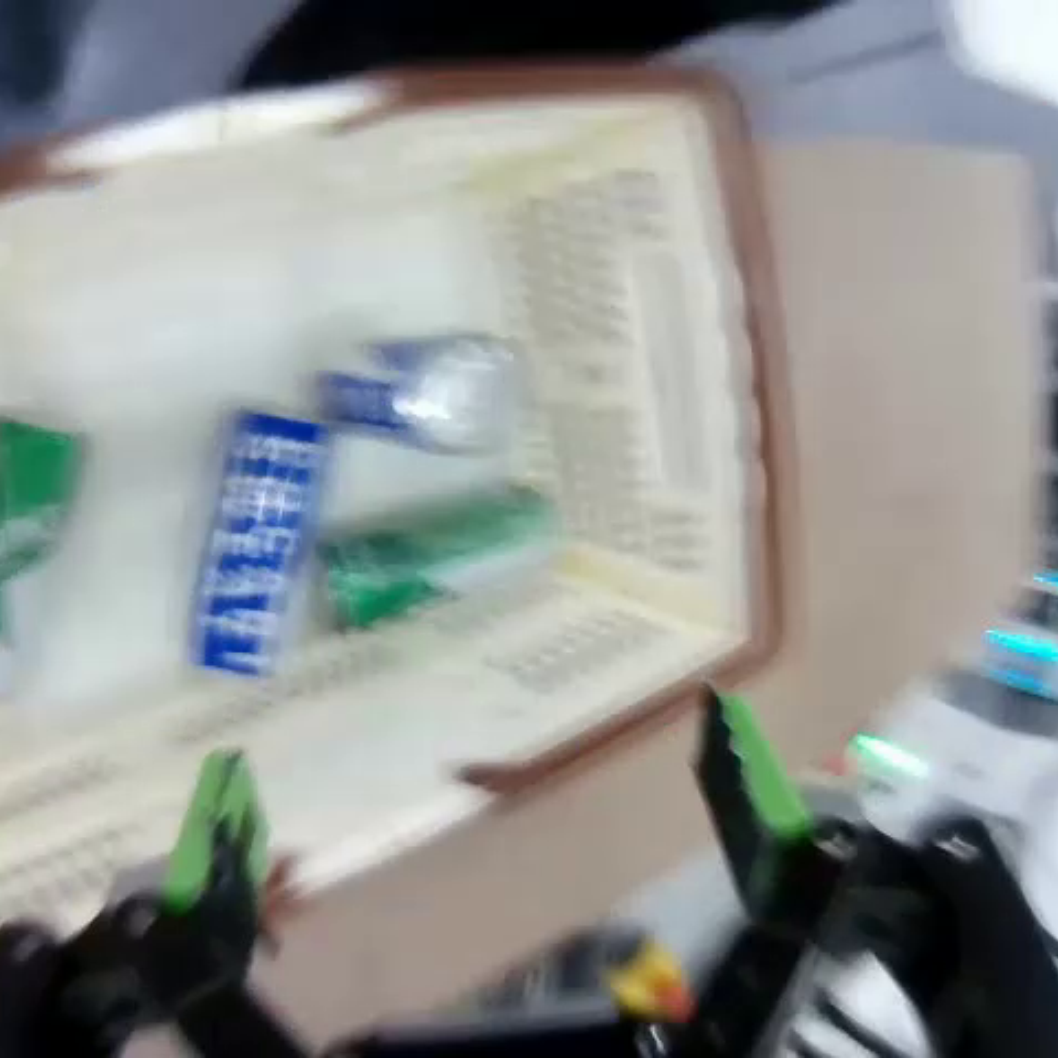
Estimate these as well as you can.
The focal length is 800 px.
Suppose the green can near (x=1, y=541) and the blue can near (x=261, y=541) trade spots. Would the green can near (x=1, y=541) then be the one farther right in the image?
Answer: yes
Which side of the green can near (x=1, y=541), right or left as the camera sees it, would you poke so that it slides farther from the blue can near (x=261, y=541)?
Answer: right
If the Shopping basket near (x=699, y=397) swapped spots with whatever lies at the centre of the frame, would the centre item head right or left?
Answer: right
